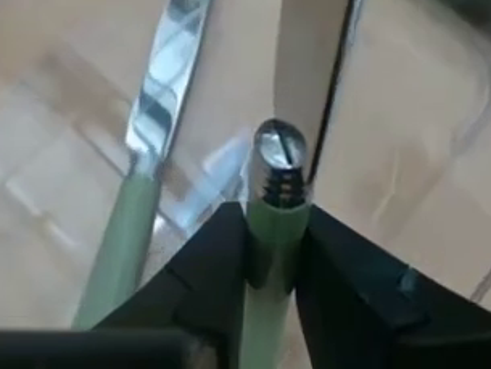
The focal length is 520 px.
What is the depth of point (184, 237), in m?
0.18
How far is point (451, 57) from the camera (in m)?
0.20
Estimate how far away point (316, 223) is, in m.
0.09
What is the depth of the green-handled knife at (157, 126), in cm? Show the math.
Actual size ≈ 1.9 cm
Endpoints: (130, 119), (176, 131)
Size in the image = sqrt((176 - 130)^2 + (131 - 119)^2) = 48 px
Distance = focal length * actual size / size in the image = 520 * 1.9 / 48 = 20.6 cm
